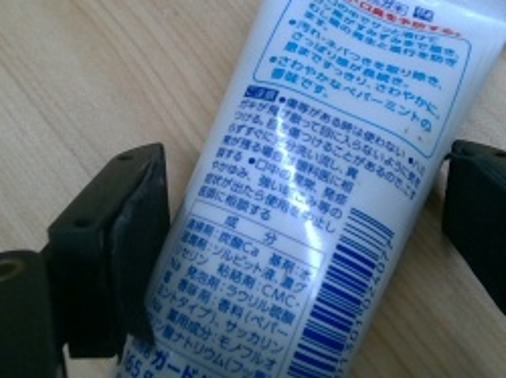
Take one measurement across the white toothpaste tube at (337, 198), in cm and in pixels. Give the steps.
Real span ≈ 4.6 cm
Edges: (207, 145), (412, 230)
Span in the image = √((412 − 207)² + (230 − 145)²) = 222 px
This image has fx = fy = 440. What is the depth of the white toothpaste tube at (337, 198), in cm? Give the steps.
Depth = focal length × real span / span in the image = 440 × 4.6 / 222 = 9.1 cm
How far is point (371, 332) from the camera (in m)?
0.102
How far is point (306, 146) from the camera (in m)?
0.085
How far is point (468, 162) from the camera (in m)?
0.080
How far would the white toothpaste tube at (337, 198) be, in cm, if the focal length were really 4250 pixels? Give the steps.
Depth = focal length × real span / span in the image = 4250 × 4.6 / 222 = 88.1 cm
